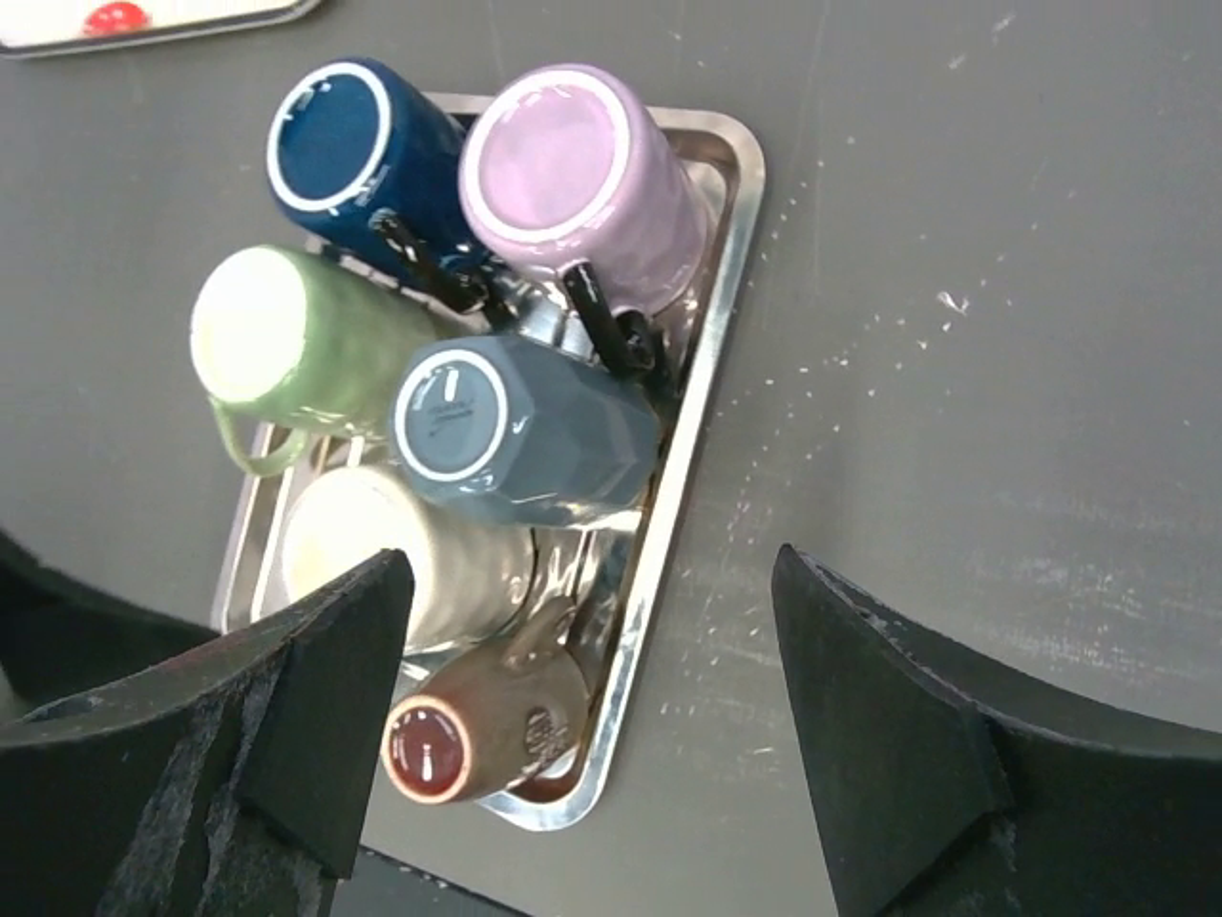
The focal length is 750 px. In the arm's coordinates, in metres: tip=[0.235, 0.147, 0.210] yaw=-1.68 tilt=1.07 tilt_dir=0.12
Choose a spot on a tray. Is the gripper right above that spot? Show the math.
Tray: pixel (613, 564)
Where the gripper would land: (769, 573)
Offset right in the picture ≈ -0.074 m
Offset up in the picture ≈ 0.005 m
Picture right, in the arm's axes = (cos(yaw), sin(yaw)) = (cos(-1.68), sin(-1.68)) = (-0.109, -0.994)
Picture up, in the arm's axes = (-sin(yaw), cos(yaw)) = (0.994, -0.109)
Move = offset right × picture right + offset up × picture up = -0.074 × (-0.109, -0.994) + 0.005 × (0.994, -0.109) = (0.013, 0.073) m
Target = tip + move = (0.235, 0.147) + (0.013, 0.073) = (0.248, 0.220) m
Length of the move = √(0.013² + 0.073²) = 0.074 m
Lined up (within 0.02 m)? 0.074 ≥ 0.02, so no
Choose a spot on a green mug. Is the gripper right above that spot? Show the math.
Green mug: pixel (302, 344)
Where the gripper would land: (769, 573)
Offset right in the picture ≈ -0.184 m
Offset up in the picture ≈ 0.100 m
Picture right, in the arm's axes = (cos(yaw), sin(yaw)) = (cos(-1.68), sin(-1.68)) = (-0.109, -0.994)
Picture up, in the arm's axes = (-sin(yaw), cos(yaw)) = (0.994, -0.109)
Move = offset right × picture right + offset up × picture up = -0.184 × (-0.109, -0.994) + 0.100 × (0.994, -0.109) = (0.119, 0.172) m
Target = tip + move = (0.235, 0.147) + (0.119, 0.172) = (0.354, 0.319) m
Length of the move = √(0.119² + 0.172²) = 0.209 m
Lined up (within 0.02 m)? 0.209 ≥ 0.02, so no
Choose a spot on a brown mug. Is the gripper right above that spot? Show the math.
Brown mug: pixel (499, 715)
Where the gripper would land: (769, 573)
Offset right in the picture ≈ -0.096 m
Offset up in the picture ≈ -0.056 m
Picture right, in the arm's axes = (cos(yaw), sin(yaw)) = (cos(-1.68), sin(-1.68)) = (-0.109, -0.994)
Picture up, in the arm's axes = (-sin(yaw), cos(yaw)) = (0.994, -0.109)
Move = offset right × picture right + offset up × picture up = -0.096 × (-0.109, -0.994) + (-0.056) × (0.994, -0.109) = (-0.045, 0.102) m
Target = tip + move = (0.235, 0.147) + (-0.045, 0.102) = (0.190, 0.249) m
Length of the move = √((-0.045)² + 0.102²) = 0.111 m
Lined up (within 0.02 m)? 0.111 ≥ 0.02, so no
